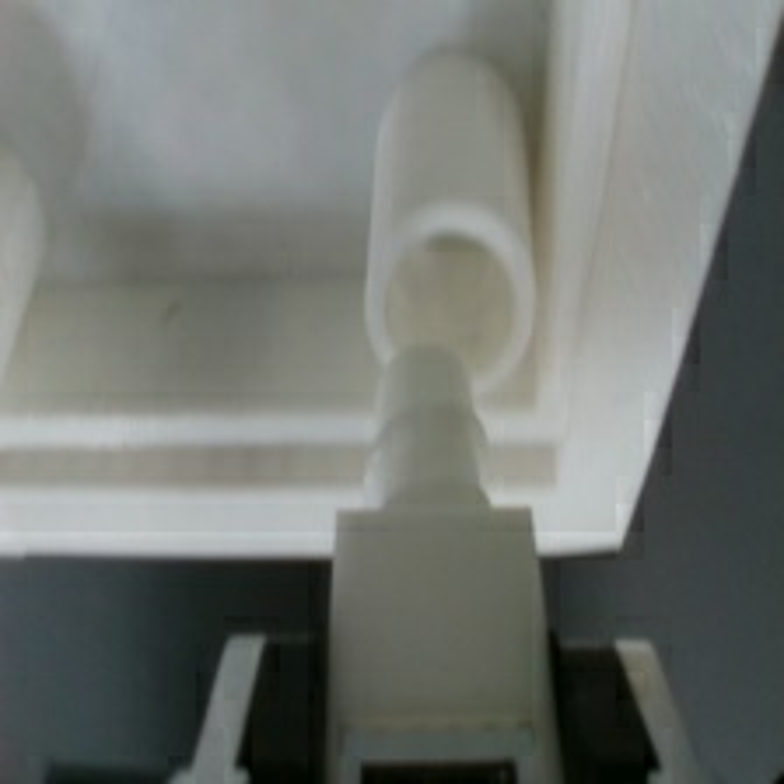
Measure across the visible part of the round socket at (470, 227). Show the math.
Actual size ≈ 2.9 cm
Opposite edges: (372, 227), (530, 227)
Size in pixels = 530 - 372 = 158 px
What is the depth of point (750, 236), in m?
0.14
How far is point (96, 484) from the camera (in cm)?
14.7
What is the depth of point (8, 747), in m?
0.35
